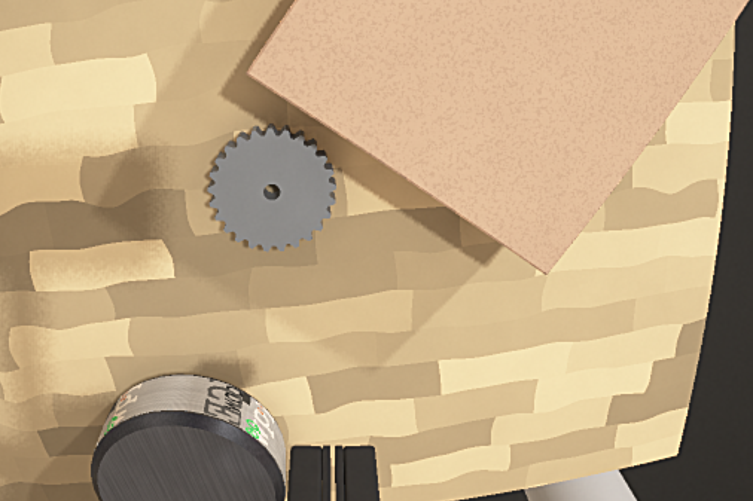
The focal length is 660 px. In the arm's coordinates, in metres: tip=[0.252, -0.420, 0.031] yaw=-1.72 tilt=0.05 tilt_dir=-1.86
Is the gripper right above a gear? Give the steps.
Gear: at (282, 170)
Going straight down, the gripper lands at: (317, 270)
Offset right in the image: about -0.014 m
Offset up in the image: about 0.044 m
Image right, in the arm's axes = (cos(yaw), sin(yaw)) = (cos(-1.72), sin(-1.72)) = (-0.149, -0.989)
Image up, in the arm's axes = (-sin(yaw), cos(yaw)) = (0.989, -0.149)
Move = offset right * image right + offset up * image up = -0.014 * (-0.149, -0.989) + 0.044 * (0.989, -0.149) = (0.046, 0.007) m
Goal = tip + move = (0.252, -0.420) + (0.046, 0.007) = (0.298, -0.413) m
Length of the move = sqrt(0.046^2 + 0.007^2) = 0.047 m
Lined up (within 0.02 m)? 0.047 >= 0.02, so no
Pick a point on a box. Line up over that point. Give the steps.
Box: at (520, 33)
Going straight down, the gripper lands at: (317, 270)
Offset right in the image: about 0.061 m
Offset up in the image: about 0.098 m
Image right, in the arm's axes = (cos(yaw), sin(yaw)) = (cos(-1.72), sin(-1.72)) = (-0.149, -0.989)
Image up, in the arm's axes = (-sin(yaw), cos(yaw)) = (0.989, -0.149)
Move = offset right * image right + offset up * image up = 0.061 * (-0.149, -0.989) + 0.098 * (0.989, -0.149) = (0.088, -0.075) m
Goal = tip + move = (0.252, -0.420) + (0.088, -0.075) = (0.340, -0.495) m
Length of the move = sqrt(0.088^2 + (-0.075)^2) = 0.116 m
Already lined up (within 0.02 m)? 0.116 >= 0.02, so no
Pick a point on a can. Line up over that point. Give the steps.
Can: at (191, 464)
Going straight down, the gripper lands at: (317, 270)
Offset right in the image: about -0.054 m
Offset up in the image: about -0.070 m
Image right, in the arm's axes = (cos(yaw), sin(yaw)) = (cos(-1.72), sin(-1.72)) = (-0.149, -0.989)
Image up, in the arm's axes = (-sin(yaw), cos(yaw)) = (0.989, -0.149)
Move = offset right * image right + offset up * image up = -0.054 * (-0.149, -0.989) + (-0.070) * (0.989, -0.149) = (-0.061, 0.064) m
Goal = tip + move = (0.252, -0.420) + (-0.061, 0.064) = (0.191, -0.356) m
Length of the move = sqrt((-0.061)^2 + 0.064^2) = 0.088 m
Already lined up (within 0.02 m)? 0.088 >= 0.02, so no
